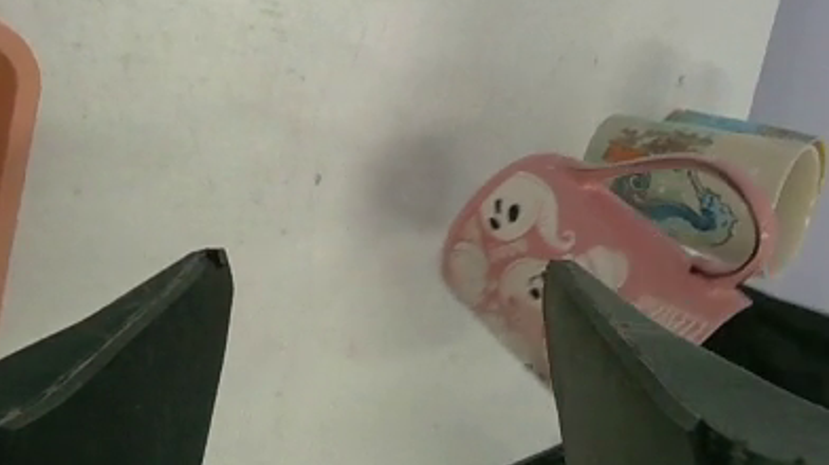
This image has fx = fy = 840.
**can u tell if the pink mug near (553, 244) is left or right of gripper
Tell me briefly.**
To reach the pink mug near (553, 244), the hand has to go right.

**Along the viewing direction, how far away is the pink mug near (553, 244)? Tell me briefly.**
Measured from the camera, the pink mug near (553, 244) is 35.2 cm away.

